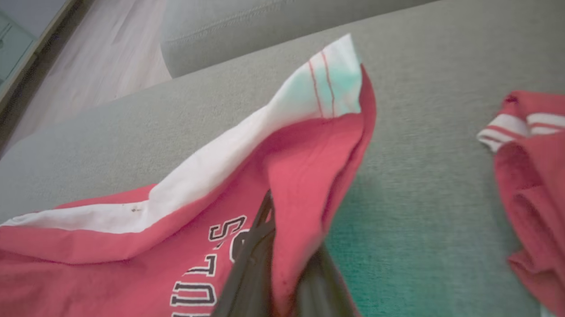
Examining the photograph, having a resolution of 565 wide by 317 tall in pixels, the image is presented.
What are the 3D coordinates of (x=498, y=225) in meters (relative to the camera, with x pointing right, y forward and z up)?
(0.113, 0.110, -0.035)

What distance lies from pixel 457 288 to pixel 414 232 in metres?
0.032

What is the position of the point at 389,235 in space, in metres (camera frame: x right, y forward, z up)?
(0.062, 0.124, -0.044)

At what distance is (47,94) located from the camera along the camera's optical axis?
1582 mm

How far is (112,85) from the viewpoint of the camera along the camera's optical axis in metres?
1.231

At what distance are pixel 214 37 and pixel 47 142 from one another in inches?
13.57

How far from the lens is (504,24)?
17.5cm

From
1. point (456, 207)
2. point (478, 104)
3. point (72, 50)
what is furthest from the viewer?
point (72, 50)

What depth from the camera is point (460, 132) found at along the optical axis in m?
0.139

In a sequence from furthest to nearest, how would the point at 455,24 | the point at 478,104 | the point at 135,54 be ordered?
the point at 135,54
the point at 455,24
the point at 478,104

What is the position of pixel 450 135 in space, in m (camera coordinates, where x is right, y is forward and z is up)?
(0.106, 0.139, 0.015)

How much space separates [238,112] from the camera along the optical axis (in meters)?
0.215

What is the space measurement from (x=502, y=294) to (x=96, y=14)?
2.972m

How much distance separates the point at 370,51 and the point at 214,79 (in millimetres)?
166

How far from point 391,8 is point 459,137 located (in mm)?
306

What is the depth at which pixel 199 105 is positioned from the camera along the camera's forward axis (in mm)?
243

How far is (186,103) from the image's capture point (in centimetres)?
25.6

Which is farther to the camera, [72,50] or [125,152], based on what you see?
[72,50]

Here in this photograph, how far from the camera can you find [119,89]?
117.3 centimetres

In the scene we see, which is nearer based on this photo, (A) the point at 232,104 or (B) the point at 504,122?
(B) the point at 504,122

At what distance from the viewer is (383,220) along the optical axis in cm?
12.8

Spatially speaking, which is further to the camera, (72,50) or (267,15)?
(72,50)

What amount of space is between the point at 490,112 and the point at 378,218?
3.93 inches
